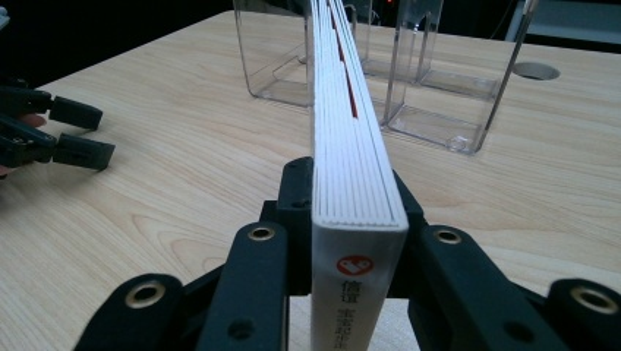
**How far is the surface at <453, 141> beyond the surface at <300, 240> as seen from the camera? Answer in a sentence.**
Compared with the surface at <300, 240>, the surface at <453, 141> is farther from the lens by 191 millimetres.

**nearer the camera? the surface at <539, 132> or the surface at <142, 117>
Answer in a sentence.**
Between the surface at <539, 132> and the surface at <142, 117>, the one closer to the camera is the surface at <539, 132>.

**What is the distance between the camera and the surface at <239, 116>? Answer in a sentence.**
The camera is separated from the surface at <239, 116> by 330 millimetres.

